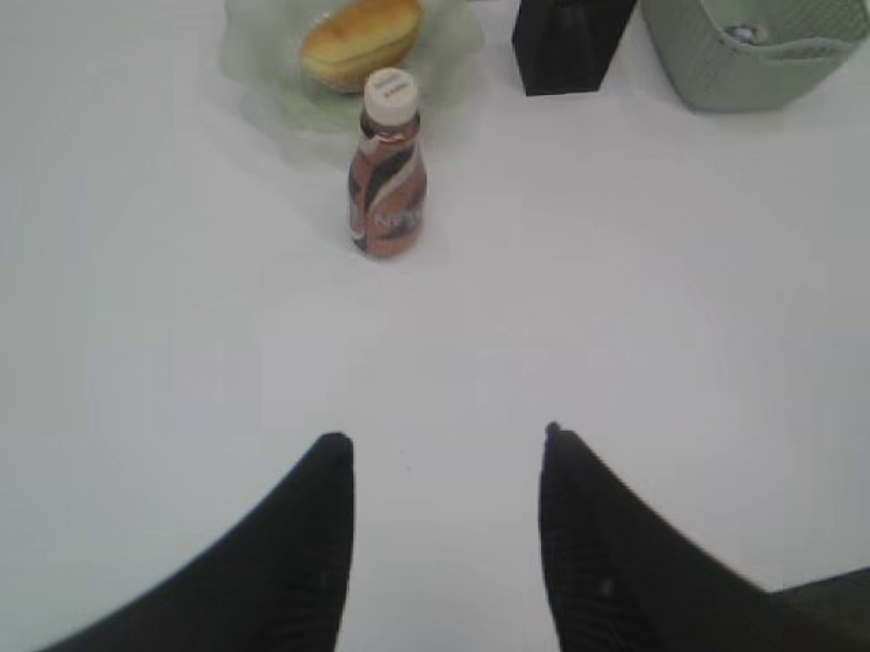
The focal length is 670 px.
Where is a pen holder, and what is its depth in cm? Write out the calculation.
Pixel: (563, 48)
Edges: (514, 48), (616, 48)
Span in the image = 616 - 514 = 102 px
Actual span ~ 9.5 cm
Depth = focal length * actual span / span in the image = 670 * 9.5 / 102 = 62.4 cm
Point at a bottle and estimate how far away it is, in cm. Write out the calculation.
Pixel: (386, 184)
Edges: (351, 163), (424, 163)
Span in the image = 424 - 351 = 73 px
Actual span ~ 5.0 cm
Depth = focal length * actual span / span in the image = 670 * 5.0 / 73 = 45.9 cm
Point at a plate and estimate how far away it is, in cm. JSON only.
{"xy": [271, 76], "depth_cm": 58.1}
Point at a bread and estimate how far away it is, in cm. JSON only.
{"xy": [360, 38], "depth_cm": 53.6}
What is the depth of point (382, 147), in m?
0.423
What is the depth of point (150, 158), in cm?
55.9
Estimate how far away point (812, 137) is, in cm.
62.7
